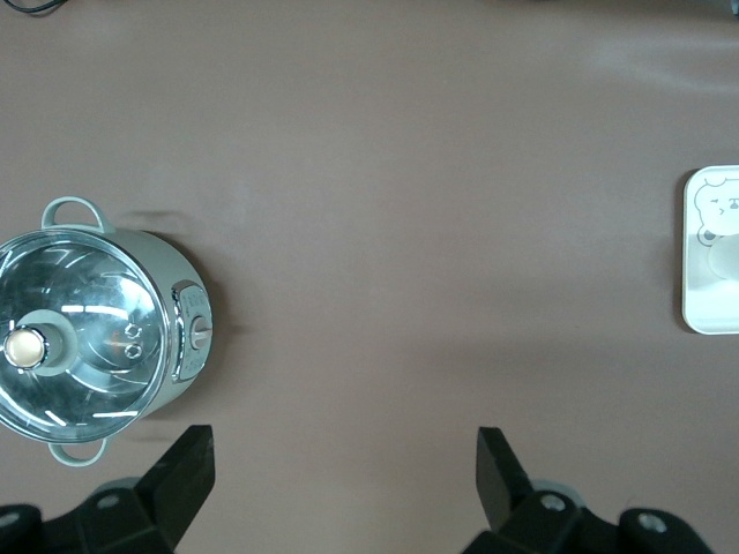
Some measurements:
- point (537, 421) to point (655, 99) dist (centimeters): 46
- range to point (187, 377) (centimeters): 55
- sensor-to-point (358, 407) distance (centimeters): 62
